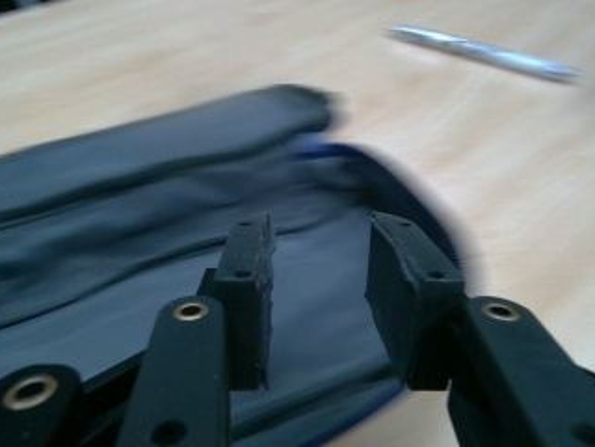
- Along the viewing direction, how far away is the surface at (101, 125)?
- 277 millimeters.
- Tell me the distance from the viewpoint to the surface at (475, 259).
- 207 millimeters.
- how far away is the surface at (594, 21) from the camera in this shot
- 377 millimeters.
- Determine whether the surface at (171, 222) or the surface at (307, 319) is closer to the camera.
- The surface at (307, 319).
- Which is at a greater distance from the camera, the surface at (194, 95) or the surface at (23, 291)?
- The surface at (194, 95).
- Not the pixel distance, the real one: how far is the surface at (475, 259) from the surface at (101, 125)?
- 253 millimeters.
